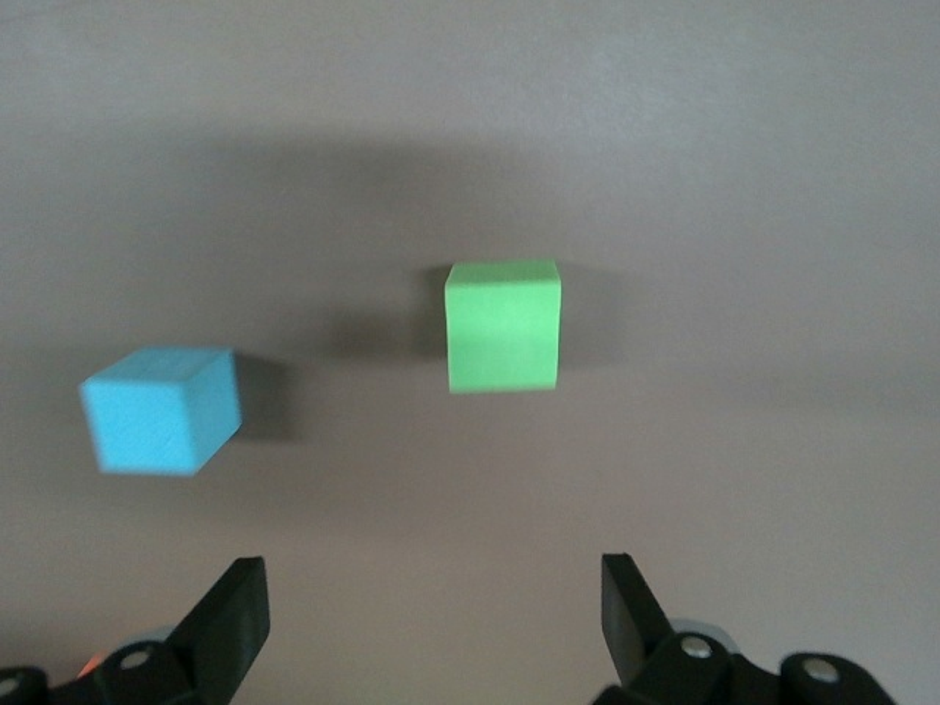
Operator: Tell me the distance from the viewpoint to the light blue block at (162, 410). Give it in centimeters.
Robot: ~32.5 centimeters
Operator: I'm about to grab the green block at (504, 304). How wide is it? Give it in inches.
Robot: ~2.3 inches
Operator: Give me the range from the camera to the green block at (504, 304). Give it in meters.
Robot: ~0.293 meters
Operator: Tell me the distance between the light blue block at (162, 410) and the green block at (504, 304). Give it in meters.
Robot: ~0.206 meters
